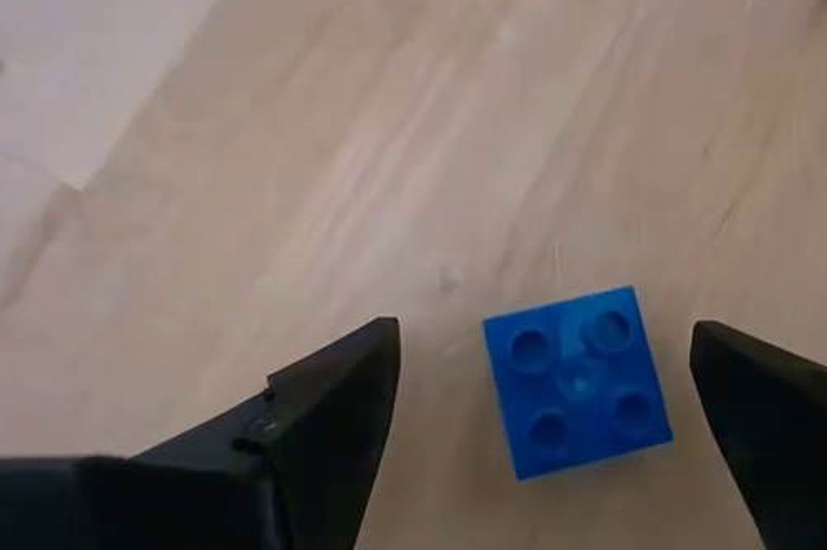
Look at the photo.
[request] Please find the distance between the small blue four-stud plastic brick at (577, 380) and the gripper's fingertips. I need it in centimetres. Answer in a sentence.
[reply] The Euclidean distance from the gripper fingertips to the small blue four-stud plastic brick at (577, 380) is 1 centimetre.
